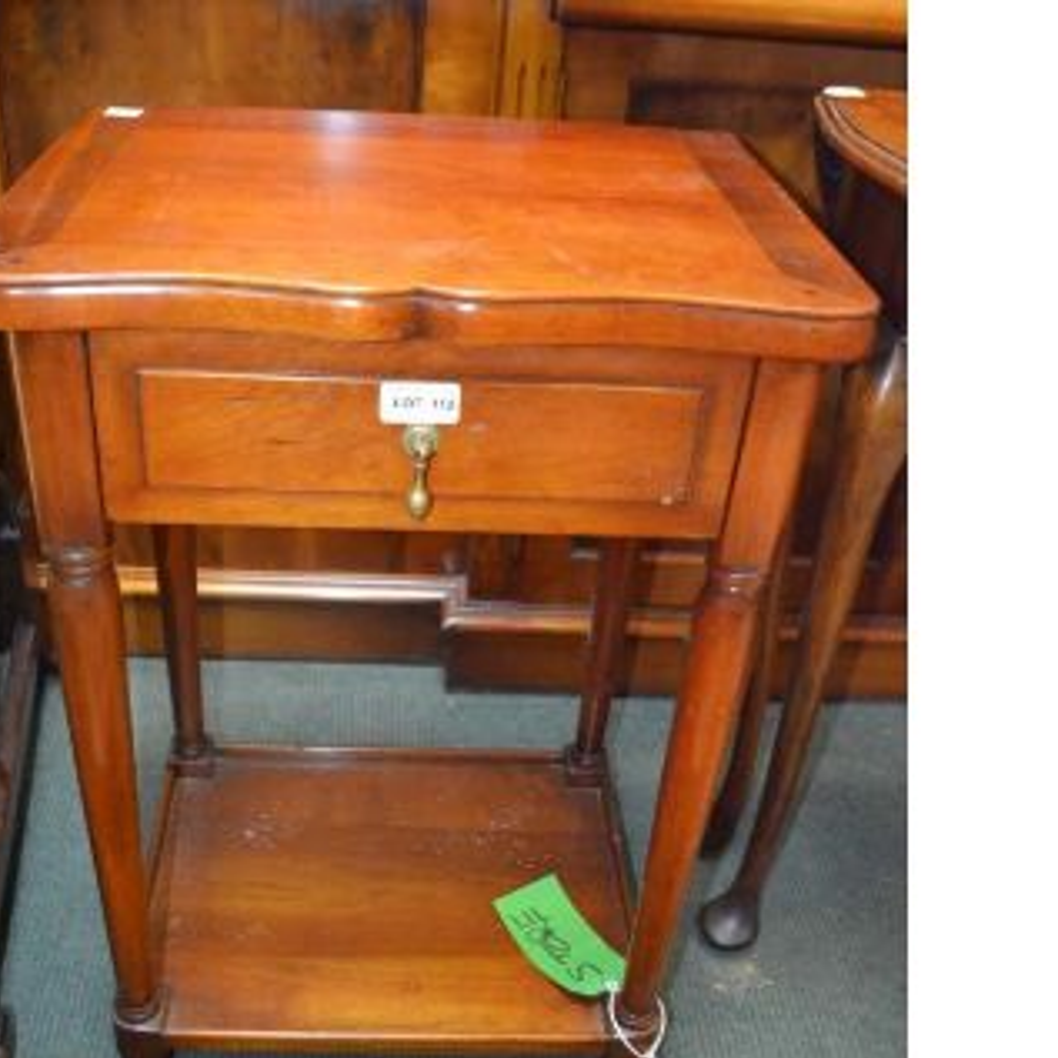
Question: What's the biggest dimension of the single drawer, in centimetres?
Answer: 33.9

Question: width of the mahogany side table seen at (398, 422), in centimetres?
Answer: 51.2

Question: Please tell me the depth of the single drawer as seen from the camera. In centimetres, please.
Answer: 105.0

